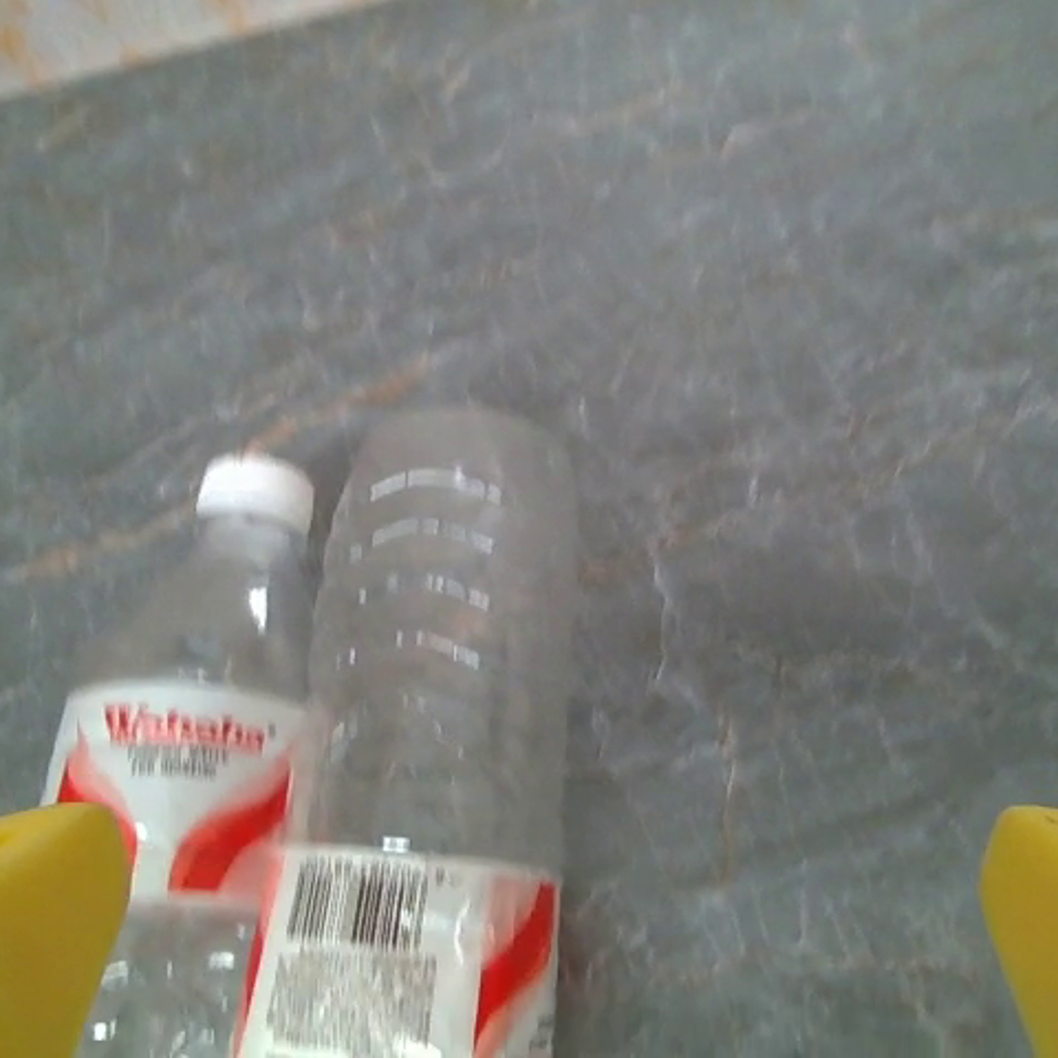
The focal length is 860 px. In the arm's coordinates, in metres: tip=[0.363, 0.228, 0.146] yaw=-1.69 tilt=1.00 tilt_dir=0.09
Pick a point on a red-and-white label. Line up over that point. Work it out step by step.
Red-and-white label: at (389, 953)
Going straight down, the gripper lands at: (720, 931)
Gap right in the image ≈ -0.052 m
Gap up in the image ≈ -0.007 m
Image right, in the arm's axes = (cos(yaw), sin(yaw)) = (cos(-1.69), sin(-1.69)) = (-0.119, -0.993)
Image up, in the arm's axes = (-sin(yaw), cos(yaw)) = (0.993, -0.119)
Move = gap right * image right + gap up * image up = -0.052 * (-0.119, -0.993) + (-0.007) * (0.993, -0.119) = (-0.001, 0.052) m
New position = tip + move = (0.363, 0.228) + (-0.001, 0.052) = (0.362, 0.280) m
Length of the move = sqrt((-0.001)^2 + 0.052^2) = 0.052 m
Lined up already (within 0.02 m)? 0.052 >= 0.02, so no
